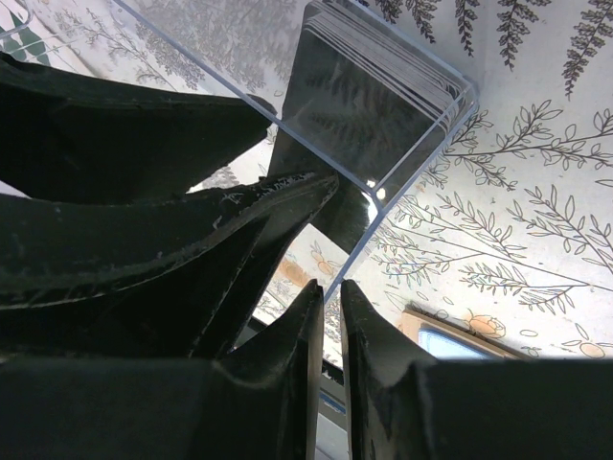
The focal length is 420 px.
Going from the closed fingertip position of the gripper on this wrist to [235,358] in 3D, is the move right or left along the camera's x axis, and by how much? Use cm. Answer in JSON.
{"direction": "left", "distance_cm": 2.3}

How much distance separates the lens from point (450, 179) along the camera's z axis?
0.157m

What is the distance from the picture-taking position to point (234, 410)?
0.045m

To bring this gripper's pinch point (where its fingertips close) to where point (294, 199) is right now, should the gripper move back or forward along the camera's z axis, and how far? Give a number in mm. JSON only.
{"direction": "back", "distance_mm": 19}

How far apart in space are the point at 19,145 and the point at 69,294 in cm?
6.5

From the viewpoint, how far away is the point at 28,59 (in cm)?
37.3

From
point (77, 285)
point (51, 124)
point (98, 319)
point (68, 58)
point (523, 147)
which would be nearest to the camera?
point (77, 285)

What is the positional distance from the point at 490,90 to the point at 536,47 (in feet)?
0.059

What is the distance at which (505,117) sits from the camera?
0.127 m

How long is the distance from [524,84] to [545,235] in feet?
0.187

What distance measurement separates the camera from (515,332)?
187mm

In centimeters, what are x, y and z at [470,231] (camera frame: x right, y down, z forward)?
(6.8, 0.1, 16.7)

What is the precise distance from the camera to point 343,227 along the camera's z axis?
0.585 feet

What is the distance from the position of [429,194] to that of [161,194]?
104 millimetres

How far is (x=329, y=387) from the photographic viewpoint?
420 millimetres

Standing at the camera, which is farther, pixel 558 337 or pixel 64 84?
pixel 558 337

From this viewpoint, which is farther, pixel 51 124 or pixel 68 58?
pixel 68 58

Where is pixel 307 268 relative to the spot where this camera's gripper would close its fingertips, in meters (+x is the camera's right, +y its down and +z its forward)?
(-0.008, 0.006, 0.133)

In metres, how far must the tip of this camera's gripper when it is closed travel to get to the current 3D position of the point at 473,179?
0.065

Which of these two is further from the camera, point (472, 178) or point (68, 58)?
point (68, 58)

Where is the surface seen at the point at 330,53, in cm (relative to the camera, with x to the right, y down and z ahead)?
(0.8, -6.0, 14.0)

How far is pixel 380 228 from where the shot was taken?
0.203 meters

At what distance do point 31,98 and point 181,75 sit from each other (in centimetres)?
14.2

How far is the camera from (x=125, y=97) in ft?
0.393

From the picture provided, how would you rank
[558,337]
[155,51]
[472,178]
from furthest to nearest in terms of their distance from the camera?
[155,51] → [558,337] → [472,178]

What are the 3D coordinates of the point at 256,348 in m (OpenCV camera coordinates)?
(-0.010, 0.024, 0.085)

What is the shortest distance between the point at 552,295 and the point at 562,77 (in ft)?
0.293
